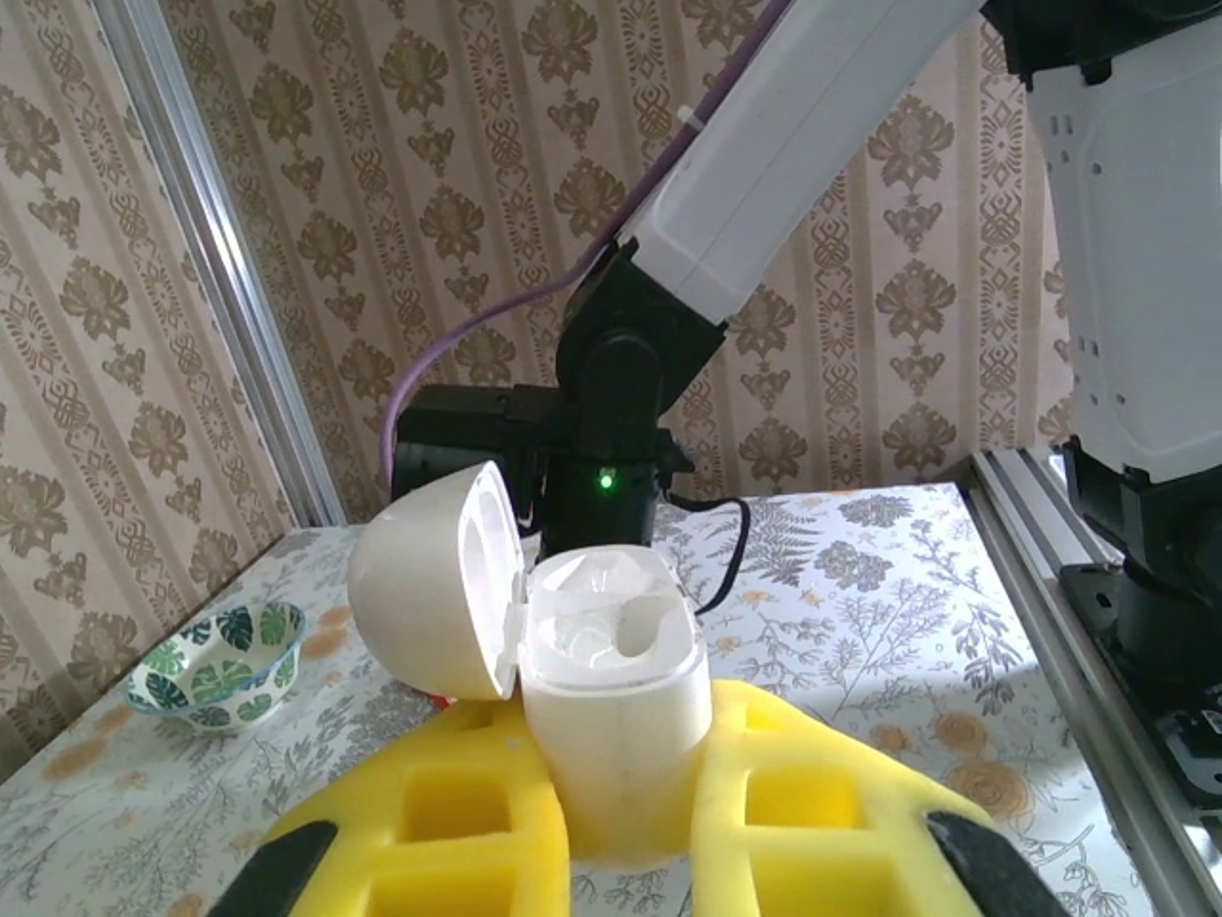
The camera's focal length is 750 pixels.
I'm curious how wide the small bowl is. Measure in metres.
0.117 metres.
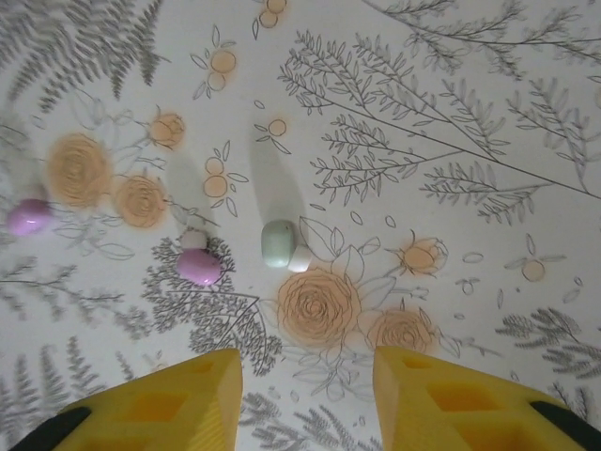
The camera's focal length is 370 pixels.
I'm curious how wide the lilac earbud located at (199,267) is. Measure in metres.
0.017 metres.
